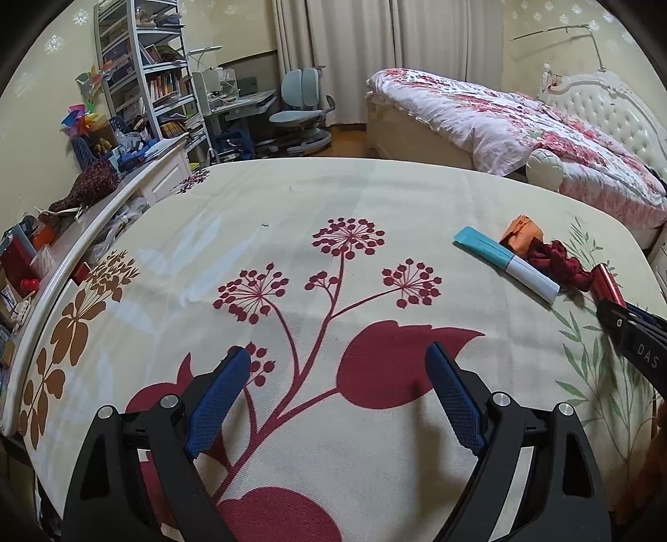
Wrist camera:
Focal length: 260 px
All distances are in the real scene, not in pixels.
Measured point to point, the spot at [163, 350] and the spot at [415, 94] are 124 cm apart.
The segment joining the spot at [201, 204] and the spot at [524, 250] has a length of 35 cm.
Between the spot at [358, 370] and the spot at [524, 250], the one lying at greater depth is the spot at [524, 250].
The depth at the spot at [201, 204] is 28 cm.
The distance from the spot at [358, 370] to the spot at [382, 139] is 190 cm.
In this image, the depth of the spot at [382, 139] is roughly 166 cm.
The spot at [163, 350] has a depth from the camera of 14 cm.
